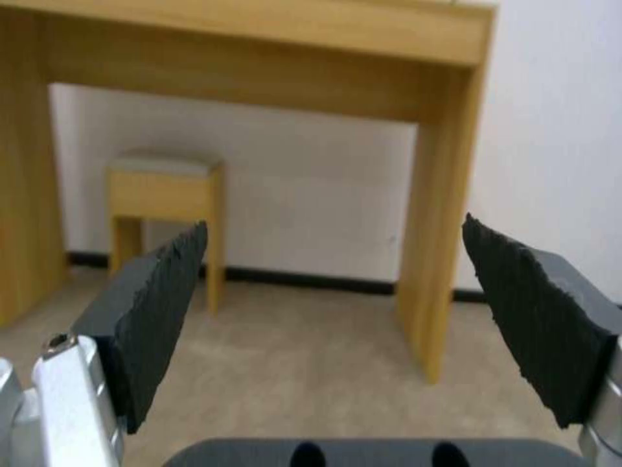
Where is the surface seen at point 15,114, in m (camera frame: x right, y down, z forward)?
(-0.933, -0.281, 0.976)

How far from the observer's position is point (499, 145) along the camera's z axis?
1259 mm

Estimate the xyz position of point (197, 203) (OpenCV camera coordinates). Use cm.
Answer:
(-38.6, -7.8, 105.3)

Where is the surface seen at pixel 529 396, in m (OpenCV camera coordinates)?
(0.650, 0.367, 0.937)

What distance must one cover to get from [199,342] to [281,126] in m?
0.676

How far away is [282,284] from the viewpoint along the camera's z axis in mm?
1376

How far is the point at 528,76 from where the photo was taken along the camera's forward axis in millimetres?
1206

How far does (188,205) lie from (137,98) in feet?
1.442

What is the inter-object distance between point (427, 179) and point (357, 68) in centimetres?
39.2

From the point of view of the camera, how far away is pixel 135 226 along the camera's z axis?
1.203 metres

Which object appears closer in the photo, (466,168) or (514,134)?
(466,168)

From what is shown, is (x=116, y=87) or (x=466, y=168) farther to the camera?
(x=116, y=87)

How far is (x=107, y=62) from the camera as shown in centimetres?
110.3

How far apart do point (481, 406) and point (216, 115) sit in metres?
1.166

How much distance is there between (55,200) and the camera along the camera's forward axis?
1150 mm

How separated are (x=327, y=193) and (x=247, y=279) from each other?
44.4 cm

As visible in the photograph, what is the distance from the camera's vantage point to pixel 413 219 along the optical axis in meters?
1.116

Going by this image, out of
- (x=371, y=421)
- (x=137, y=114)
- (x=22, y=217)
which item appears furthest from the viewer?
(x=137, y=114)

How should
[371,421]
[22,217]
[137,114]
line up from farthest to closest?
[137,114], [22,217], [371,421]

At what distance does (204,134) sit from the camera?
48.90 inches

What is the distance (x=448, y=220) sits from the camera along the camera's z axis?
0.860 meters

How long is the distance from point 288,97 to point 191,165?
390mm

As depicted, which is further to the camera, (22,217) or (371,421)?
(22,217)
